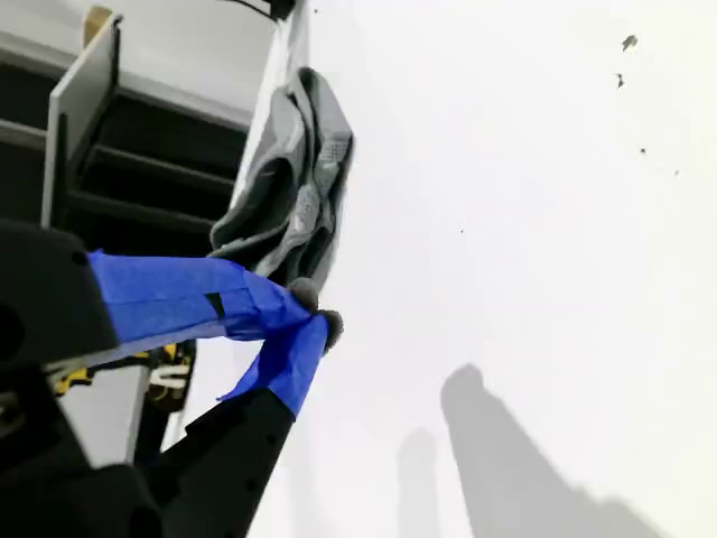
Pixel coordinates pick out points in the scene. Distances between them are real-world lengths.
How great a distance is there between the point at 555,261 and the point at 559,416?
38 mm

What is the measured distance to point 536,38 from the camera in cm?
15.5

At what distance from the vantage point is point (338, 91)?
0.333 meters

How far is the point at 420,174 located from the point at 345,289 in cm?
7.5

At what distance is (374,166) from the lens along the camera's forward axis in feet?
0.816

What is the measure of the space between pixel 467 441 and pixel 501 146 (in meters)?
0.091

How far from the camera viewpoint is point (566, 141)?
0.135 metres

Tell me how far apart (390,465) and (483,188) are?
103mm

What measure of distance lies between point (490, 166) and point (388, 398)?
93mm

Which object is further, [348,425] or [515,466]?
[348,425]

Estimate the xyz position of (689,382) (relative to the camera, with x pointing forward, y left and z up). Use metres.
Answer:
(0.094, -0.061, -0.021)

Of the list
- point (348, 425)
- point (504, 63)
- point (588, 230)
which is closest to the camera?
point (588, 230)

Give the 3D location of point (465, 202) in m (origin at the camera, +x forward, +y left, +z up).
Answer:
(0.172, -0.035, 0.023)

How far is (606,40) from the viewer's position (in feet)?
0.424

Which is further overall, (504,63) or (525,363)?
(504,63)

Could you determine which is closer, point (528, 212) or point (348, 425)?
point (528, 212)

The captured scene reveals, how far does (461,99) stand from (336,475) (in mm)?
163

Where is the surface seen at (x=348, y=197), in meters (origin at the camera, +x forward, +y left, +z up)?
(0.272, 0.007, 0.038)

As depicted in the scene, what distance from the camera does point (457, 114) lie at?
18.8 cm

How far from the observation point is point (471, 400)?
14.9cm

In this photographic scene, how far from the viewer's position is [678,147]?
10.6cm

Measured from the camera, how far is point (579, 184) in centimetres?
12.8

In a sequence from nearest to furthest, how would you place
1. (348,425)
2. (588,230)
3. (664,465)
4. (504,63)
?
(664,465)
(588,230)
(504,63)
(348,425)
